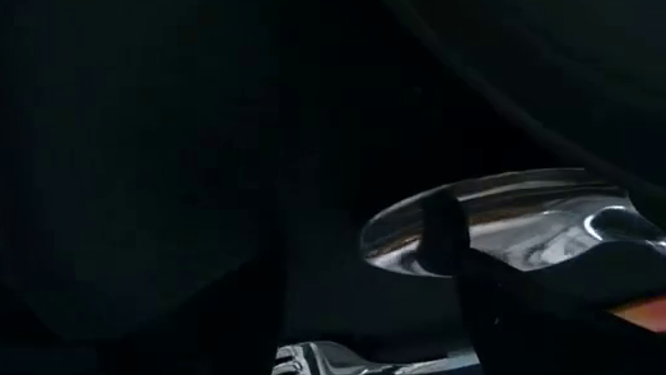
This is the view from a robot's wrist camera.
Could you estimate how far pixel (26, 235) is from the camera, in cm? 10.7
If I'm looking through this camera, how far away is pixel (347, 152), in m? 0.100
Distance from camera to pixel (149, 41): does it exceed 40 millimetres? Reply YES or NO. YES
